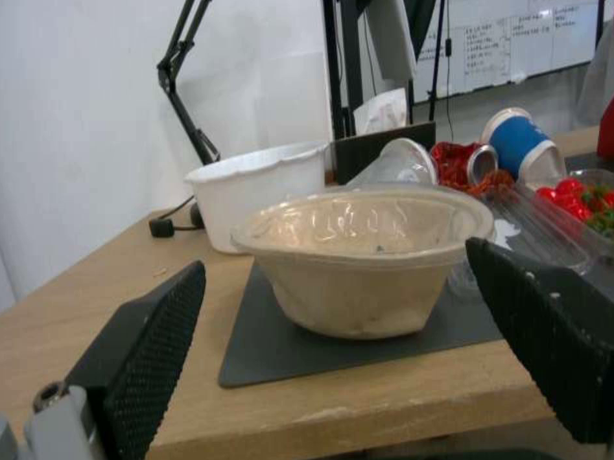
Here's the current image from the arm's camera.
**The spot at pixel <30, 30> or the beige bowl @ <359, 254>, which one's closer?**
the beige bowl @ <359, 254>

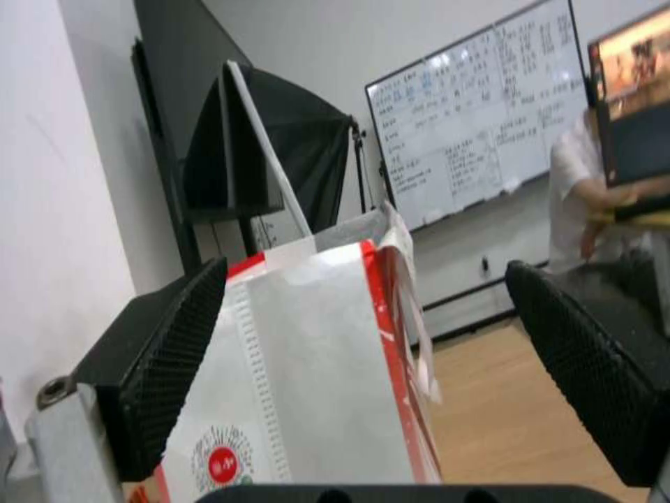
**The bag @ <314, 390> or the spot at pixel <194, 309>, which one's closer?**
the spot at pixel <194, 309>

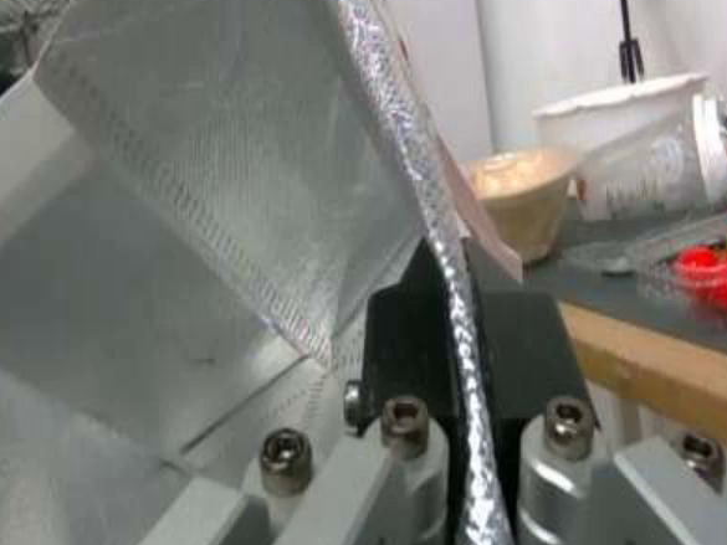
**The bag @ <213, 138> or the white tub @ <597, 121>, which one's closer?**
the bag

